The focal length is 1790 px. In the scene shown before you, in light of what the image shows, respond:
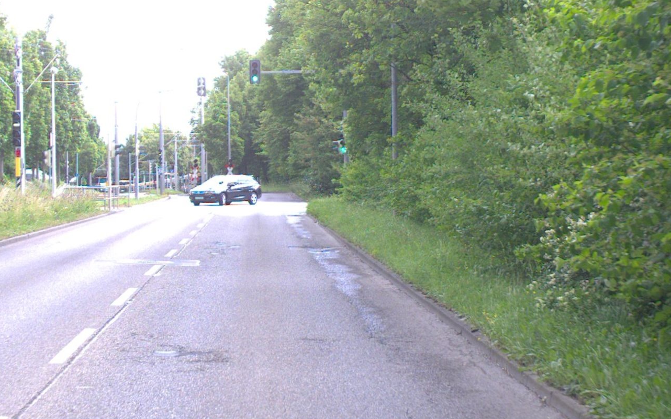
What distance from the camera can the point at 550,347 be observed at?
41.2ft

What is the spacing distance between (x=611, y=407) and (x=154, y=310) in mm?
9745

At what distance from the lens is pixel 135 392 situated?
41.3ft

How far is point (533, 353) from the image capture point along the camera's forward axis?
13.4 m

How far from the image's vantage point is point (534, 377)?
13.0 meters

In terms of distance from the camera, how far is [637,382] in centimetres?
1060

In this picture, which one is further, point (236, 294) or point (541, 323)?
point (236, 294)

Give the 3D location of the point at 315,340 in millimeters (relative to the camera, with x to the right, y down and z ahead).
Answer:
(-184, 1195, 16492)

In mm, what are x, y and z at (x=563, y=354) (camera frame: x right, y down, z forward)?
(1567, 987, 12384)

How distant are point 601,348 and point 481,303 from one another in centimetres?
589

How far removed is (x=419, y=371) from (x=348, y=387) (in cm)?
123

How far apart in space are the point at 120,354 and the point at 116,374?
1.41m

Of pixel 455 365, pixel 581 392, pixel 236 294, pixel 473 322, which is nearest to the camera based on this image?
pixel 581 392

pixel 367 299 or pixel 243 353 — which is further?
pixel 367 299

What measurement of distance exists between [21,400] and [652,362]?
13.6ft

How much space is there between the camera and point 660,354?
37.3 feet

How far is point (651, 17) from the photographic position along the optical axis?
1068 cm

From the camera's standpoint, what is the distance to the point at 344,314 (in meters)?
19.8

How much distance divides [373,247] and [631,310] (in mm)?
21564

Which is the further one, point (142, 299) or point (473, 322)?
point (142, 299)

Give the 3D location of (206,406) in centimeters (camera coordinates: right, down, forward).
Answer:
(-85, 129, 1183)

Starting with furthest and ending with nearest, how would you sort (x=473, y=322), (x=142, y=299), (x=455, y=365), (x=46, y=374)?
1. (x=142, y=299)
2. (x=473, y=322)
3. (x=455, y=365)
4. (x=46, y=374)

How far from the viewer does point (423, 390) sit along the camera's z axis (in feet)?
42.2
